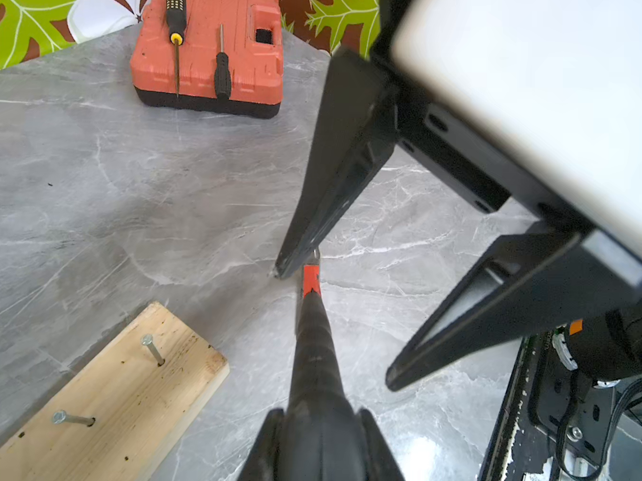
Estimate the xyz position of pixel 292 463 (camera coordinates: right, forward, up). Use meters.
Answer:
(-0.006, 0.070, -0.046)

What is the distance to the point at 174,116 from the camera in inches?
17.30

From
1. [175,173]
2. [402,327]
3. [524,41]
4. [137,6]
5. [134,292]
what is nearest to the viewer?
[524,41]

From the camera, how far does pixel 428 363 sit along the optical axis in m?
0.110

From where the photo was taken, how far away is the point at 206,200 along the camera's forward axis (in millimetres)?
377

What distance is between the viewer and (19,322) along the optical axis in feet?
0.896

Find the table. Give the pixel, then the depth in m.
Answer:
(10, 189), 0.336 m

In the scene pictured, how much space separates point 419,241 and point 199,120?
0.333 m

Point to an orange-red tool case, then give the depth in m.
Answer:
(207, 60), 0.423 m

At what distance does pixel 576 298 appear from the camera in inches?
3.30

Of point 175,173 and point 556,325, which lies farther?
point 175,173

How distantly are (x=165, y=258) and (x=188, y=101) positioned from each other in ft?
0.721

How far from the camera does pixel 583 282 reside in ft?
0.266

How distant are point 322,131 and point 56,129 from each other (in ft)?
1.442

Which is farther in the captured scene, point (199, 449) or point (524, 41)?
point (199, 449)

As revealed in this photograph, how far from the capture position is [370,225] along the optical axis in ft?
1.329

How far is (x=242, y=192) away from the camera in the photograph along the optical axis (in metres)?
0.394

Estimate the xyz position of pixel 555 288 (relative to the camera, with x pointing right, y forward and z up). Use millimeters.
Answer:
(62, 86, -12)

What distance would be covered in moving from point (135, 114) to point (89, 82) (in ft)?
0.285
